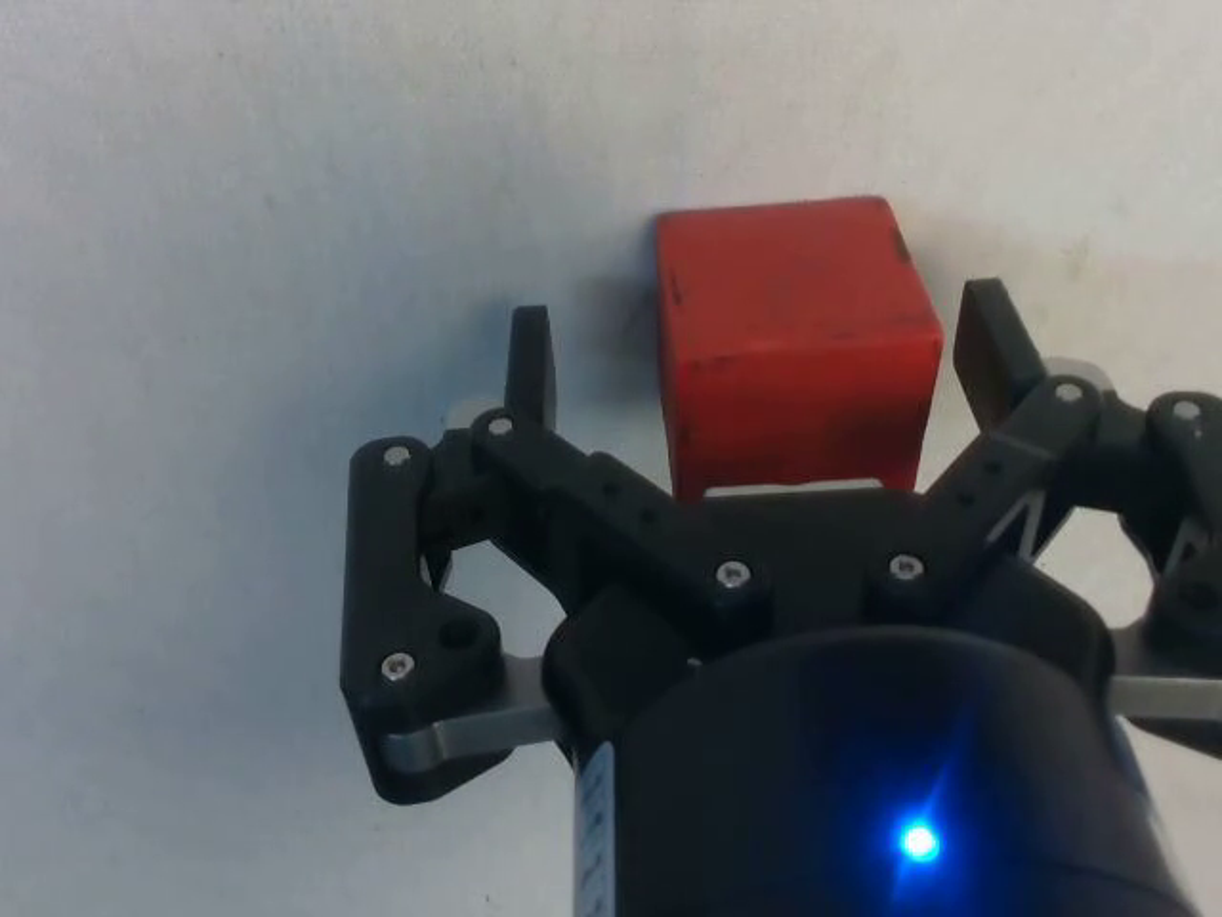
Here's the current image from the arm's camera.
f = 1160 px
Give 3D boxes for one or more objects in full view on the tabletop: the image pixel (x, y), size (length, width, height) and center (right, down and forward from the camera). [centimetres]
- red cube: [800, 342], [5.1, 3.6, 5.2], [3.5, -2.5, 24.4] cm

